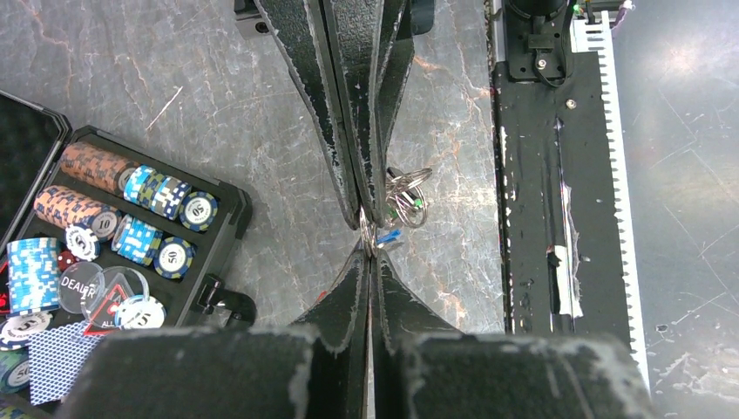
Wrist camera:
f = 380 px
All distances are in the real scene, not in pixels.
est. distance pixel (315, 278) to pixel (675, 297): 367 millimetres.
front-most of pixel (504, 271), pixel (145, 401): Pixel (145, 401).
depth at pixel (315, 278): 408 millimetres.
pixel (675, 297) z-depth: 373 millimetres.
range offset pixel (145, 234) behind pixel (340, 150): 258 millimetres.
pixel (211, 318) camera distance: 408 millimetres.
